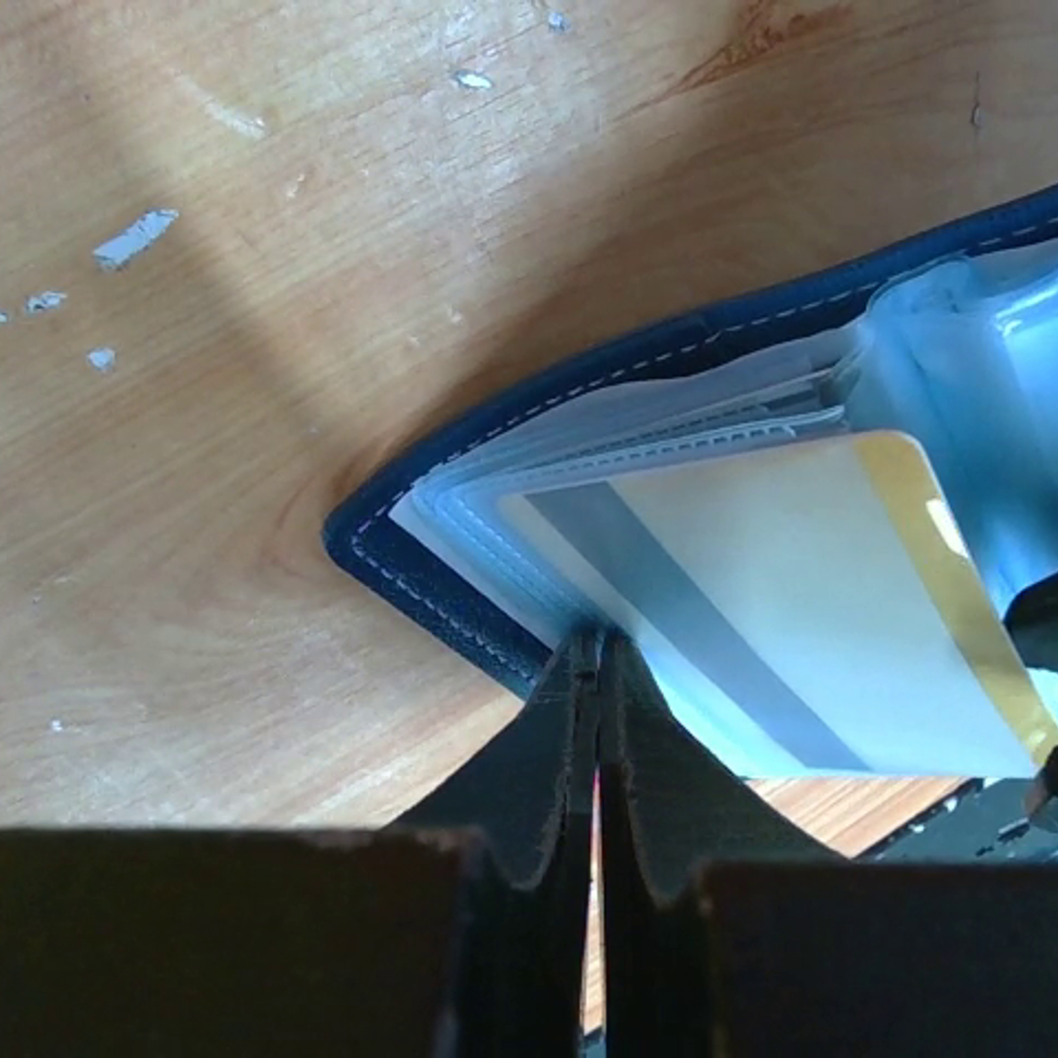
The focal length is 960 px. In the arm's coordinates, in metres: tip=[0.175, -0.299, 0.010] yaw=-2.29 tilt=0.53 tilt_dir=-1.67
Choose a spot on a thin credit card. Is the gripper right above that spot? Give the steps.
Thin credit card: pixel (772, 563)
Spot straight below the gripper: (583, 630)
Error right in the image ≈ 0.008 m
Error up in the image ≈ 0.033 m
Image right, in the arm's axes = (cos(yaw), sin(yaw)) = (cos(-2.29), sin(-2.29)) = (-0.659, -0.752)
Image up, in the arm's axes = (-sin(yaw), cos(yaw)) = (0.752, -0.659)
Move = error right × image right + error up × image up = 0.008 × (-0.659, -0.752) + 0.033 × (0.752, -0.659) = (0.020, -0.028) m
New position = tip + move = (0.175, -0.299) + (0.020, -0.028) = (0.195, -0.327) m
Length of the move = √(0.020² + (-0.028)²) = 0.034 m
Lined up (within 0.02 m)? 0.034 ≥ 0.02, so no
